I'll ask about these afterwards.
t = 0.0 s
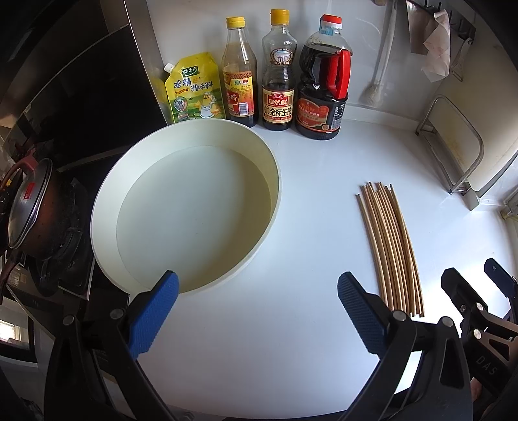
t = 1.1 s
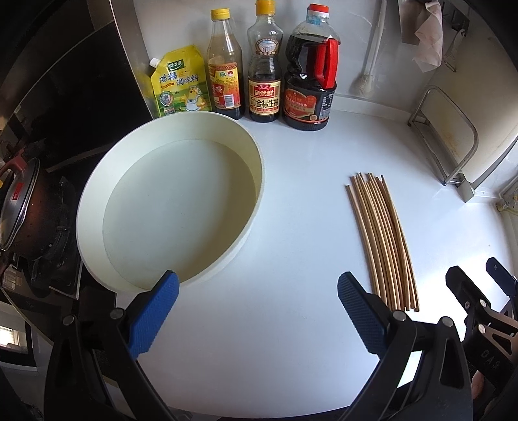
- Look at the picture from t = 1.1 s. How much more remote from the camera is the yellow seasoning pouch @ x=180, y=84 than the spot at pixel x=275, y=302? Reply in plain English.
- I'd say 4 in.
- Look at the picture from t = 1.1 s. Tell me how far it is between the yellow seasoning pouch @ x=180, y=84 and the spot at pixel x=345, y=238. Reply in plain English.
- That's roughly 17 in.
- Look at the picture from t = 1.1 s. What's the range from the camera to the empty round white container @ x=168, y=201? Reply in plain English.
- The empty round white container @ x=168, y=201 sits about 11 in away.
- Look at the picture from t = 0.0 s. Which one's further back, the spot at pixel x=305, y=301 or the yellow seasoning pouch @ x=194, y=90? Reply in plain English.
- The yellow seasoning pouch @ x=194, y=90 is farther.
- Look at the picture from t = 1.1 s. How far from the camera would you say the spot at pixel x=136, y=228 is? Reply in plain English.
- That's 10 in.
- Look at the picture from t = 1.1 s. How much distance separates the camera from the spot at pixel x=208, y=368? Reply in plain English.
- The camera is 7 in from the spot at pixel x=208, y=368.
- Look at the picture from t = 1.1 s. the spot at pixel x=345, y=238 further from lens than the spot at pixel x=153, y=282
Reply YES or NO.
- YES.
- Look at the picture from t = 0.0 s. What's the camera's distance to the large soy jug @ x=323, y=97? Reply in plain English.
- Close to 11 in.
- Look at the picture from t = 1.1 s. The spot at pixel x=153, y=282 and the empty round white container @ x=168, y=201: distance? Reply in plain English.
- That's roughly 5 in.
